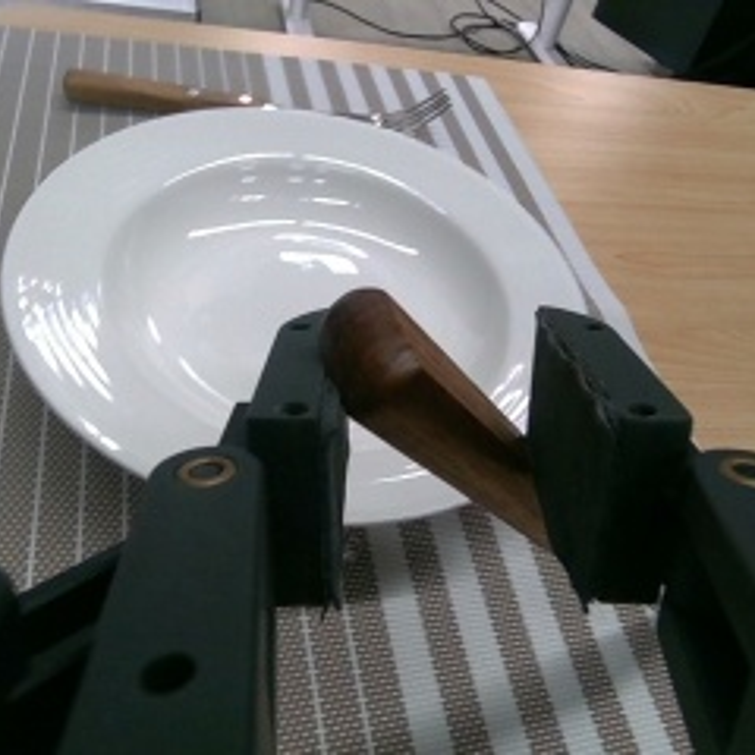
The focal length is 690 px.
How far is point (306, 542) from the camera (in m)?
0.085
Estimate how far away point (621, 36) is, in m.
2.056
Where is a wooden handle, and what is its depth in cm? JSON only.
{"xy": [394, 385], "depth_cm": 9.3}
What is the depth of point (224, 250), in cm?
28.6
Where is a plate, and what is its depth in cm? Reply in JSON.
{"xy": [221, 215], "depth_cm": 29.1}
